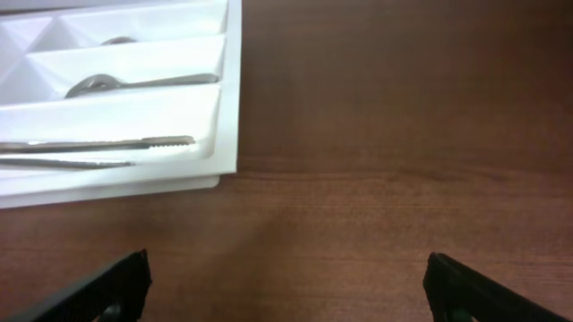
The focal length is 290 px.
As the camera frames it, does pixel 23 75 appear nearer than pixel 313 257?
No

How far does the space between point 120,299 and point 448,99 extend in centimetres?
36.2

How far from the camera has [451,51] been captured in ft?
1.31

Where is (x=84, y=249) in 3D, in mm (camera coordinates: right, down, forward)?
(-169, 76, 245)

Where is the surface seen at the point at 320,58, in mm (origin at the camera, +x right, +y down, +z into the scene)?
(52, -145, 414)

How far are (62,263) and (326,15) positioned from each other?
0.50 meters

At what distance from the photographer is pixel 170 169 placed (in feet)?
0.74

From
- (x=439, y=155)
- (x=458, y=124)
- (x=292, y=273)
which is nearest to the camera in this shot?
(x=292, y=273)

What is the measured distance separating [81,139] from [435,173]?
361 mm

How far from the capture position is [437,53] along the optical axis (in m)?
0.40

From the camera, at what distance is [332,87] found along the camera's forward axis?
366 millimetres

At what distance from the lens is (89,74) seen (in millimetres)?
366

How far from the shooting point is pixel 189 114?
30.1cm

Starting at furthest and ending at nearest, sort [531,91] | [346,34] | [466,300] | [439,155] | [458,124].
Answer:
[346,34]
[531,91]
[458,124]
[439,155]
[466,300]

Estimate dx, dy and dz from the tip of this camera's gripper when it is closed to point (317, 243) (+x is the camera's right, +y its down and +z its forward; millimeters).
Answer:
(27, 32, 137)

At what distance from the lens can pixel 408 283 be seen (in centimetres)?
20.6

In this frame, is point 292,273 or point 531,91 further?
point 531,91

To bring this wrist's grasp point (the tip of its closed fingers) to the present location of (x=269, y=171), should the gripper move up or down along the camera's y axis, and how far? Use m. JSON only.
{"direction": "up", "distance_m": 0.024}

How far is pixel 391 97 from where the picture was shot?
13.53 inches

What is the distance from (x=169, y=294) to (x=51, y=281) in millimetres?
100

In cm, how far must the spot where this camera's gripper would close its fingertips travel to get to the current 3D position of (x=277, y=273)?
13.4

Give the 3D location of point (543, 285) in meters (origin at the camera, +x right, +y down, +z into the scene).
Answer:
(0.179, 0.087, 0.199)

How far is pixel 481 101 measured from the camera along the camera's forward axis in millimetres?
327

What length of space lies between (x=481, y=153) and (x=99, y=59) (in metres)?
0.44

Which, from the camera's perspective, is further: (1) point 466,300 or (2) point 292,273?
(2) point 292,273

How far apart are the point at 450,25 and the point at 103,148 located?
1.674 ft

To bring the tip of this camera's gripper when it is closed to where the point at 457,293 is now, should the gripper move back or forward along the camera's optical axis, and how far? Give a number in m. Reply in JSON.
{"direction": "back", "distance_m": 0.019}
